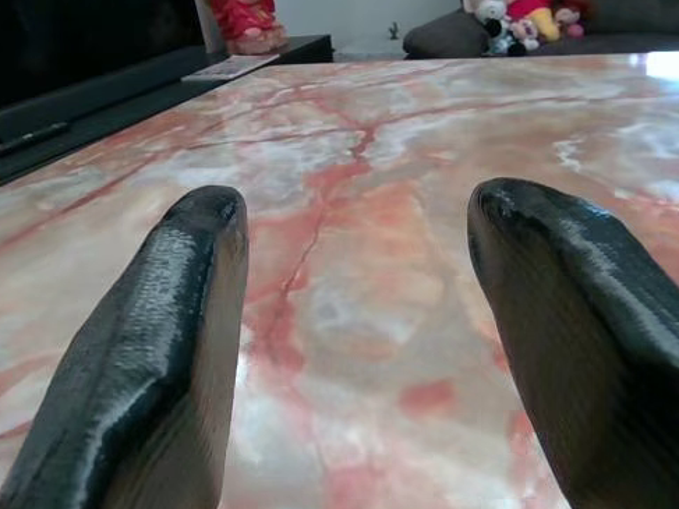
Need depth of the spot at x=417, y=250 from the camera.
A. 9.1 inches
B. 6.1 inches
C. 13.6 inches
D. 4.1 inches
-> C
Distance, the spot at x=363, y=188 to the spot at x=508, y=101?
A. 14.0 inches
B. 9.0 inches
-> B
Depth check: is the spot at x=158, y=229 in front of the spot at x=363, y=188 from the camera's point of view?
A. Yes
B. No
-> A
